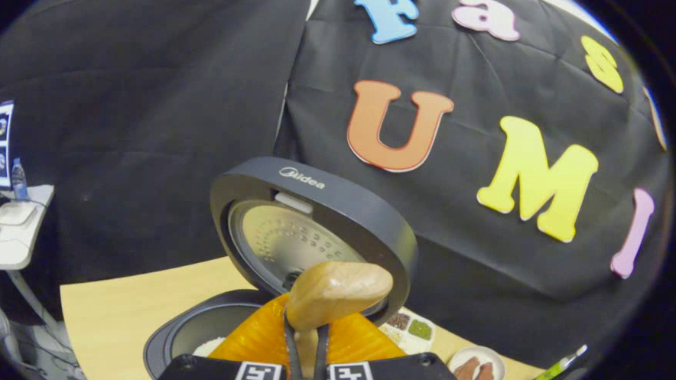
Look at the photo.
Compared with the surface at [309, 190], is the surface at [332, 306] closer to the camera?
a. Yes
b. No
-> a
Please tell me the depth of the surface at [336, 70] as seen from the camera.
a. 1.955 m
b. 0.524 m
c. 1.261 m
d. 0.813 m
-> d
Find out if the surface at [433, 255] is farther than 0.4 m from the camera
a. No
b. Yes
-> b
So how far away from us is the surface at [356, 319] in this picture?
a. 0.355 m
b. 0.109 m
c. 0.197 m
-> b
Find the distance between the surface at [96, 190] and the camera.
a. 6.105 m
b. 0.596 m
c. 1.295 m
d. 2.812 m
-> b
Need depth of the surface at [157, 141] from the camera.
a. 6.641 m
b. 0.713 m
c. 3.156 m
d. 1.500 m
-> b
